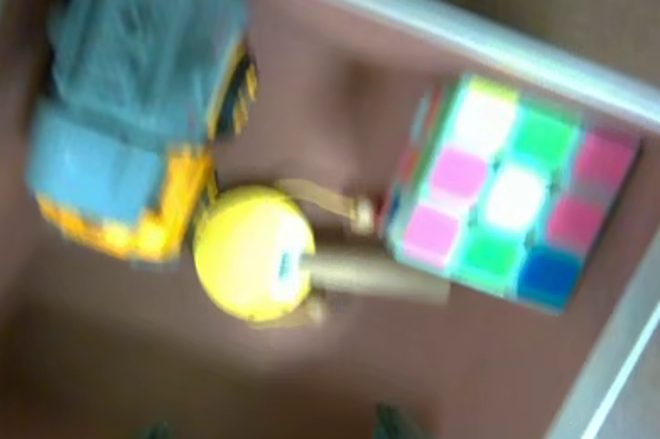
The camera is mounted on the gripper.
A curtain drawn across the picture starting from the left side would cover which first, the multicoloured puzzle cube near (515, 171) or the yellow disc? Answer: The yellow disc
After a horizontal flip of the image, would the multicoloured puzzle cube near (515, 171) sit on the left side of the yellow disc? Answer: Yes
